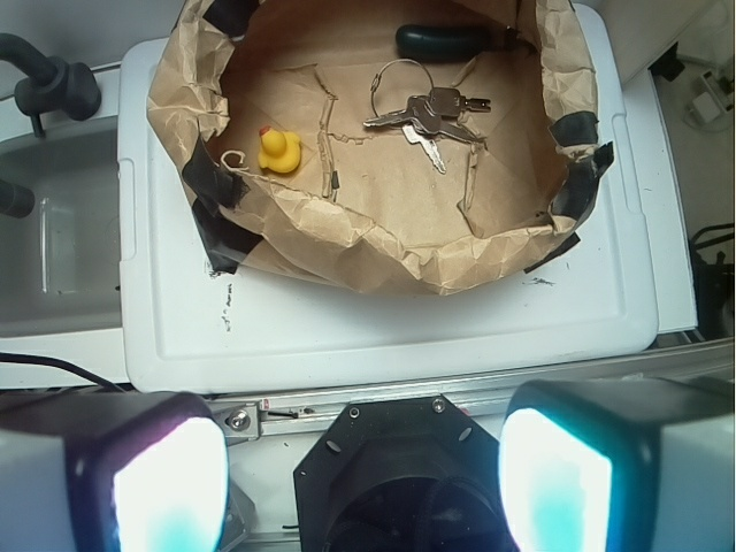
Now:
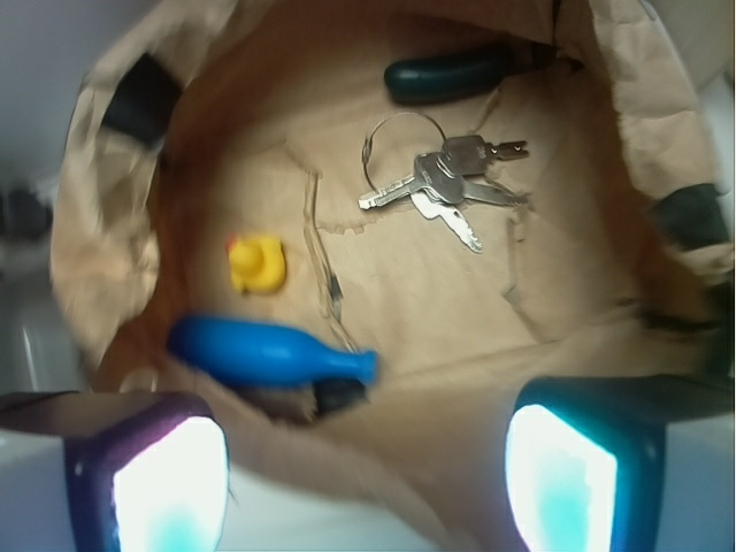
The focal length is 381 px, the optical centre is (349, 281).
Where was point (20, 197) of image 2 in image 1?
[84, 72]
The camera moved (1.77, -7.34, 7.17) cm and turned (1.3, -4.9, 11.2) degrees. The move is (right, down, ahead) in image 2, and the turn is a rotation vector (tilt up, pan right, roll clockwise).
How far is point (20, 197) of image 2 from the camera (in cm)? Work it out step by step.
Match in image 1: (84, 72)
Lens distortion: too large to triangulate
Depth ~ 30.0 cm
